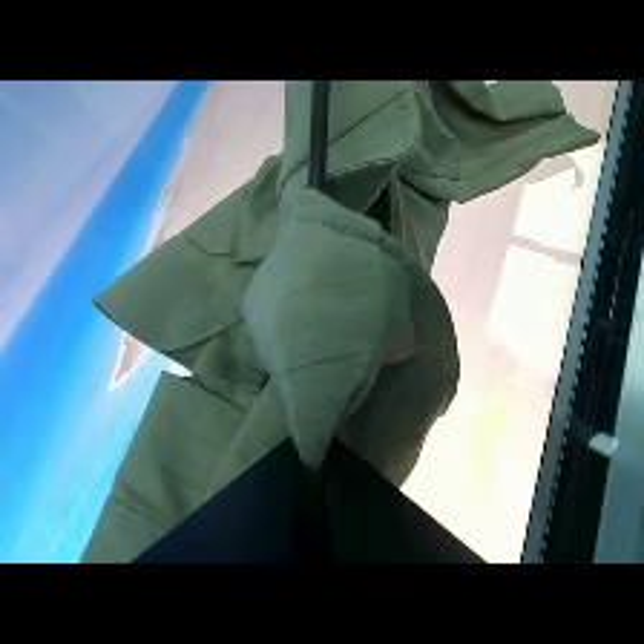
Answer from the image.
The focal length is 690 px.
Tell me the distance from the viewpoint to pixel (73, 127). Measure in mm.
630

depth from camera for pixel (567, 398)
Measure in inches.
18.8

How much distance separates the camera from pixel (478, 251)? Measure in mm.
542

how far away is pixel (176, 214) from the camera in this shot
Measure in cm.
57.6

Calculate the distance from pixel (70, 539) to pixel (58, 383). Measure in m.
0.115

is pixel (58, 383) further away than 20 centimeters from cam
yes

